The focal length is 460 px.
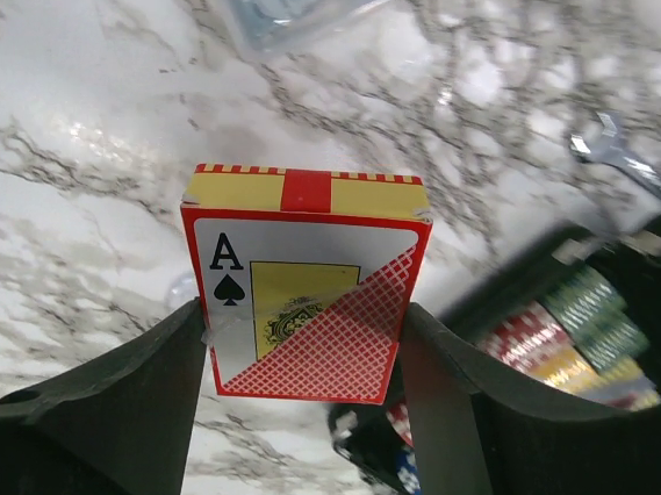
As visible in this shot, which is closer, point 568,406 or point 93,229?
point 568,406

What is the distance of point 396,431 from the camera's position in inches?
10.97

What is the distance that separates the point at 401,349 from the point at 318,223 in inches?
2.09

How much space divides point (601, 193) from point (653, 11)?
9.7 cm

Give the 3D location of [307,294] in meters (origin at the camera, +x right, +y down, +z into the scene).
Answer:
(-0.007, 0.014, 0.135)

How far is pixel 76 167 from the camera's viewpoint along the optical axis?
213mm

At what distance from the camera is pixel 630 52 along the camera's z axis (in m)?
0.238

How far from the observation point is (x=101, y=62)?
0.195 m

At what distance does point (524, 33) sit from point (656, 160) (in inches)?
4.86

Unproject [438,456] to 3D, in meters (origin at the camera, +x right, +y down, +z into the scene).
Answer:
(0.024, 0.046, 0.098)

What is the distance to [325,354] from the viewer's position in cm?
15.4

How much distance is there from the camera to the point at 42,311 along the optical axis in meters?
0.244

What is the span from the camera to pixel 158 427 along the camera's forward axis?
9.9cm

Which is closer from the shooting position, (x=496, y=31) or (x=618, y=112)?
(x=496, y=31)

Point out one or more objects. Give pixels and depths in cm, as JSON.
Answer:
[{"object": "red card deck", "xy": [303, 285], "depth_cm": 13.3}]

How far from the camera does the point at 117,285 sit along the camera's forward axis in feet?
0.805

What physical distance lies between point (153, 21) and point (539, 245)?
0.797 feet

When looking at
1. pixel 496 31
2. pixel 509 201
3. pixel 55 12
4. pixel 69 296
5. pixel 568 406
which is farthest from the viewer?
pixel 509 201
